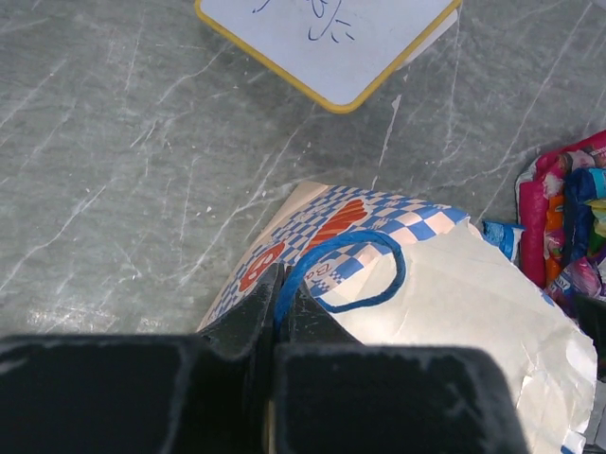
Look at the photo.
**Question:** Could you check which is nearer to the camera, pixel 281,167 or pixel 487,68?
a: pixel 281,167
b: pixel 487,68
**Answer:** a

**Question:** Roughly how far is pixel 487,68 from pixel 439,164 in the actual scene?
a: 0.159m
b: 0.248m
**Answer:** a

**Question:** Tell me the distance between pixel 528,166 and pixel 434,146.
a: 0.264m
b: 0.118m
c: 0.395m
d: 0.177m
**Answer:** d

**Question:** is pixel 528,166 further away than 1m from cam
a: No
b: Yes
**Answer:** a

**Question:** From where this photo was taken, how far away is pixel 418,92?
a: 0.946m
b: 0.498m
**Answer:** b

